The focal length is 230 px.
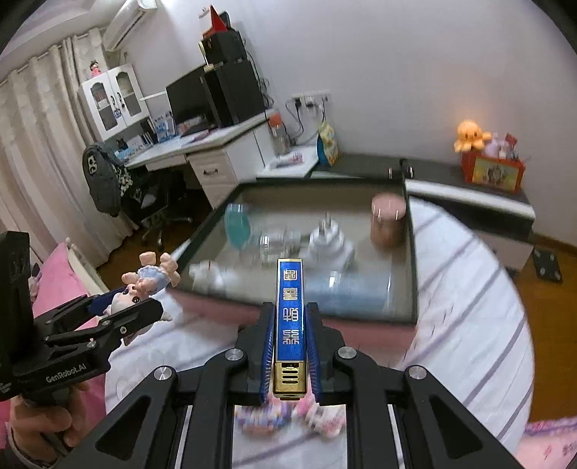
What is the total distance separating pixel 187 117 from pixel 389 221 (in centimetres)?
173.5

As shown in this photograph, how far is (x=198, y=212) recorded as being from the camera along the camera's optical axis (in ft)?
6.679

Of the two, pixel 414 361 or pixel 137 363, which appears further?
pixel 137 363

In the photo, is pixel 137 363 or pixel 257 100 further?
pixel 257 100

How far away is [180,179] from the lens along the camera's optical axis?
179.2cm

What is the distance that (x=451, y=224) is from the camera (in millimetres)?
282

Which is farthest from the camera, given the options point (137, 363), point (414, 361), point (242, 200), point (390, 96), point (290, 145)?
point (290, 145)

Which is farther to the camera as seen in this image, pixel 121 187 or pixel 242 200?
pixel 121 187

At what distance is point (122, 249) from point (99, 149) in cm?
113.8

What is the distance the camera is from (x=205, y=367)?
66mm

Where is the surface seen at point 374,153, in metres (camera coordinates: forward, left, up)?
(1.249, -0.497, 0.478)

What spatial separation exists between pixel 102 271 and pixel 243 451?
2481mm

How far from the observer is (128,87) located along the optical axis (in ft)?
5.151

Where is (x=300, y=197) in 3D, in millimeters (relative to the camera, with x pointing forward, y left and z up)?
(386, -20, 62)

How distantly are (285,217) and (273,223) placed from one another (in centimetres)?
2.4

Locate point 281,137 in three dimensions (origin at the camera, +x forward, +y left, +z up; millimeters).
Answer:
(1336, 43, 587)

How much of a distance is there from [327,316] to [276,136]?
52.16 inches

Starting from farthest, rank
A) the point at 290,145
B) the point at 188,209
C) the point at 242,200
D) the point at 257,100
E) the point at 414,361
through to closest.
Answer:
the point at 188,209 > the point at 290,145 > the point at 257,100 > the point at 242,200 > the point at 414,361

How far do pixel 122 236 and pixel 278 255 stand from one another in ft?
8.287

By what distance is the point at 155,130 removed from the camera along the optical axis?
193.0cm

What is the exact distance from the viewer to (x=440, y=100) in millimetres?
849

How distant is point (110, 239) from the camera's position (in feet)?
6.444

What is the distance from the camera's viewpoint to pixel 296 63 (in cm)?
107.7
